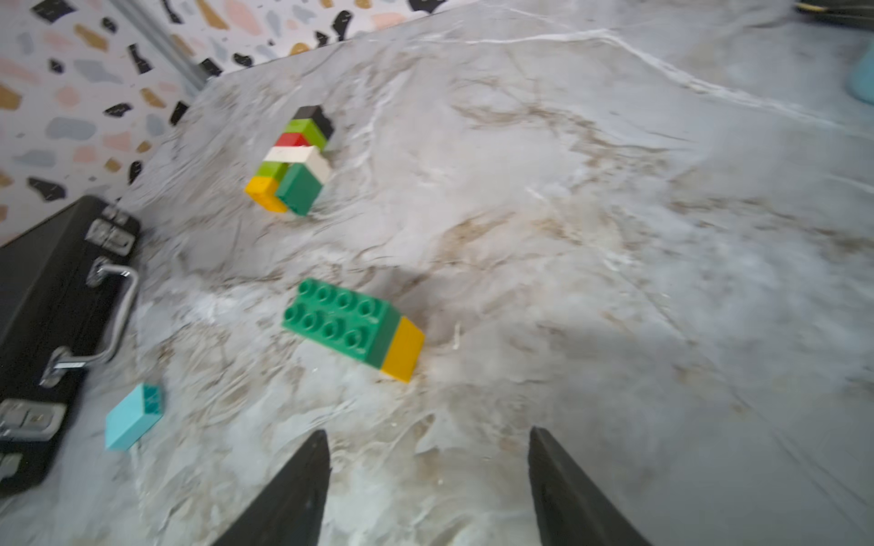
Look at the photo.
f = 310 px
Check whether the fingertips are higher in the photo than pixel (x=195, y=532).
yes
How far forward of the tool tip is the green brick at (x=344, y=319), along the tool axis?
~3.0 inches
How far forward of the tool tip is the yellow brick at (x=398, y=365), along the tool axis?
~3.1 inches
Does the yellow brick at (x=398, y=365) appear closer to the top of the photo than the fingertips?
yes
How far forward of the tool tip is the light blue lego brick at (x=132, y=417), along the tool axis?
~4.3 inches
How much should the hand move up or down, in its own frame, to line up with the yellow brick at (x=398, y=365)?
down: 1.6 inches
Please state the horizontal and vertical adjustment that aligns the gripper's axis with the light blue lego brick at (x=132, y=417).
left: 9.7 inches and down: 4.9 inches
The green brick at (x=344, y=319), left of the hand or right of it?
left
